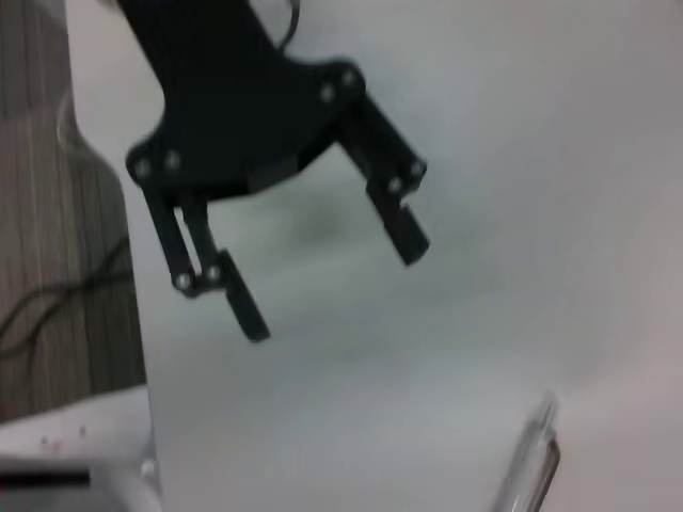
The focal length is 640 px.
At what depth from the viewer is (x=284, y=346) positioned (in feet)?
1.041

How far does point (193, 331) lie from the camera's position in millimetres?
330

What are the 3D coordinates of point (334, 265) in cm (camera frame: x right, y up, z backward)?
(-0.7, -0.4, -32.5)

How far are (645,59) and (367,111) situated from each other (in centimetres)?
18.5

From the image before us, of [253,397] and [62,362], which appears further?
[62,362]

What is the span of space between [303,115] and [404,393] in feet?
0.490

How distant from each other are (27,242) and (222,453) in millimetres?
1174

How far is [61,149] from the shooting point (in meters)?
1.375

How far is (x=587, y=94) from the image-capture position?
12.80 inches

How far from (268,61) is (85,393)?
3.668 feet

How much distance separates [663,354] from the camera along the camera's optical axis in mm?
279

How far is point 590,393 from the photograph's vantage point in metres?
0.280

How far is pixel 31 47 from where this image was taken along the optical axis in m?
1.493

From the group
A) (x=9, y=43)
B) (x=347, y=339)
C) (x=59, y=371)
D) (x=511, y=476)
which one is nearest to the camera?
(x=511, y=476)

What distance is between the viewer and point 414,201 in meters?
0.327

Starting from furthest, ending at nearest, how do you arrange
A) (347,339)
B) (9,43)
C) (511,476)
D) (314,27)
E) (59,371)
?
1. (9,43)
2. (59,371)
3. (314,27)
4. (347,339)
5. (511,476)

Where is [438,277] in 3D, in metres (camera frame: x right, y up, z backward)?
(0.043, -0.010, -0.311)

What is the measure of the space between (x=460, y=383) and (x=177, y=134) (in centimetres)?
16.8

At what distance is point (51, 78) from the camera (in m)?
1.447

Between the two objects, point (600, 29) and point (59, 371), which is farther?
point (59, 371)

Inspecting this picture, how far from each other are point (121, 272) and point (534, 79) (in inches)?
41.67

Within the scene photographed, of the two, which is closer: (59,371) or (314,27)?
(314,27)

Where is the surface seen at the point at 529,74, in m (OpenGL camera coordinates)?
(0.093, 0.095, -0.336)
